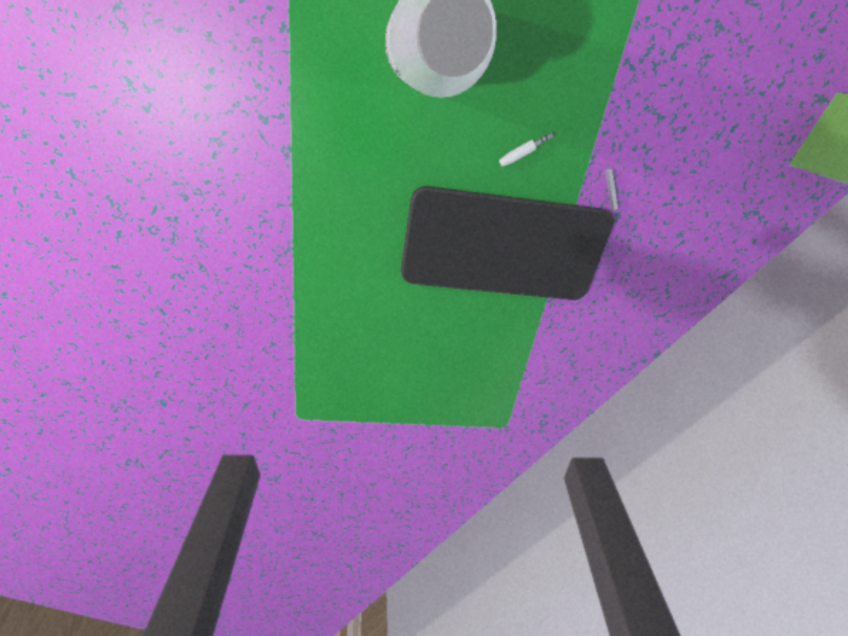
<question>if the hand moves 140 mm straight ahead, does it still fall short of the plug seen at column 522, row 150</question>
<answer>Yep.</answer>
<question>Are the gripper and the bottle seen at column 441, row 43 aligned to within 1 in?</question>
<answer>Nope.</answer>
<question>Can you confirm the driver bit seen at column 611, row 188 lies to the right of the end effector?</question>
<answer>Yep.</answer>
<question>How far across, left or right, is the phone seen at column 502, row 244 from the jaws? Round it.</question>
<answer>0.07 m right.</answer>
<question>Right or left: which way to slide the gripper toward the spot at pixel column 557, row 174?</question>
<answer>Right.</answer>
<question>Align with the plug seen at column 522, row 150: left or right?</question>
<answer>Right.</answer>
